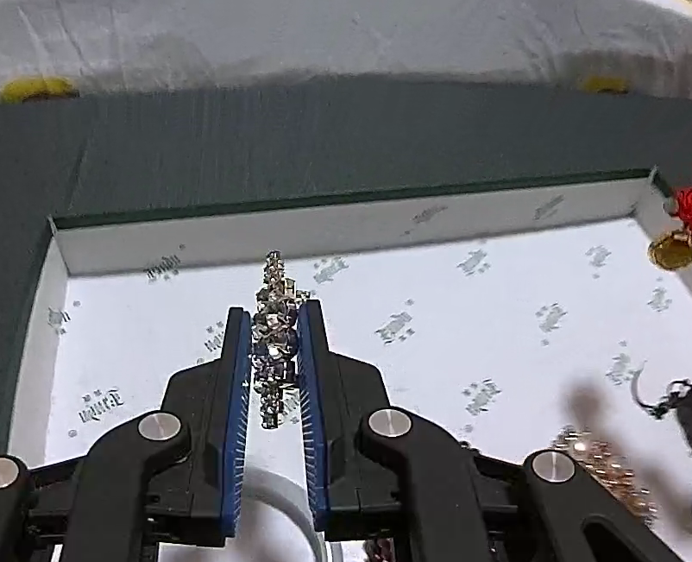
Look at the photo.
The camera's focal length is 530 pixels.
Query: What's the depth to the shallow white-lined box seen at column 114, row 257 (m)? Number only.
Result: 0.225
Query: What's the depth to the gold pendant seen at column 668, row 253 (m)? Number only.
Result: 0.161
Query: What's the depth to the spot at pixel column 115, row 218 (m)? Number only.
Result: 0.214
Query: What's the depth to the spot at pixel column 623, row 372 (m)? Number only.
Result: 0.221
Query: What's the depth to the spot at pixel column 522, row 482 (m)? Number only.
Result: 0.075
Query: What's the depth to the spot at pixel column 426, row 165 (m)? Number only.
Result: 0.344
